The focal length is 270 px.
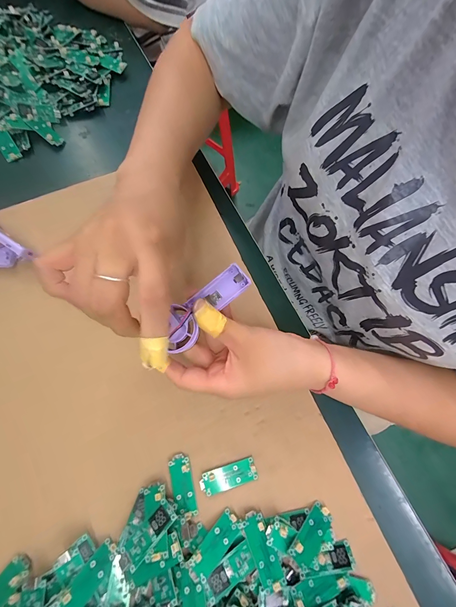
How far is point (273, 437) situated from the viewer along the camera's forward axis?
10.16 inches

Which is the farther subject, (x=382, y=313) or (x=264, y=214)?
(x=264, y=214)

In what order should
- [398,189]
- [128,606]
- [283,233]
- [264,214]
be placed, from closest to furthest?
[398,189], [128,606], [283,233], [264,214]

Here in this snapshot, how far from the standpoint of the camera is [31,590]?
0.210 meters

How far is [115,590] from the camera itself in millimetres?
215

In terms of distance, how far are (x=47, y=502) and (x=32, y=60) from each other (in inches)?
20.99

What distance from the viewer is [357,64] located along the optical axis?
18.9 cm

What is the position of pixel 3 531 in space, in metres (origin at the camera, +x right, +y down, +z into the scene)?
(-0.195, 0.198, 0.233)

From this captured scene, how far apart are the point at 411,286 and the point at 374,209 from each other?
0.062m

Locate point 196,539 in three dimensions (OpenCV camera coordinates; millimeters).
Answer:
(-27, 201, 229)

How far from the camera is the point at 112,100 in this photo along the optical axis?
379 millimetres

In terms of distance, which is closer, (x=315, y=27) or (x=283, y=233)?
(x=315, y=27)

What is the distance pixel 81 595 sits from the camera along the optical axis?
20.3 cm

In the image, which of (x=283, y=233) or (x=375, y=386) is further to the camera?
(x=283, y=233)

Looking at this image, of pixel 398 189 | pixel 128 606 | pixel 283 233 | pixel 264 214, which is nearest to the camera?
pixel 398 189

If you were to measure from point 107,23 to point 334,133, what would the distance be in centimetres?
46.6

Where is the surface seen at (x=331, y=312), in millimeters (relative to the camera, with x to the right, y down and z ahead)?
(116, 10, 303)

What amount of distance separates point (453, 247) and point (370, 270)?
0.053 metres

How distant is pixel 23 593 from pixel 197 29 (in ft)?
1.656

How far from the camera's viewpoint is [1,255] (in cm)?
29.2

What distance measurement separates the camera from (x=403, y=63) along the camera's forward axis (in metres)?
0.163

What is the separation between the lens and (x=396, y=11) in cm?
16.4

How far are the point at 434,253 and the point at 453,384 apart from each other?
0.443 ft
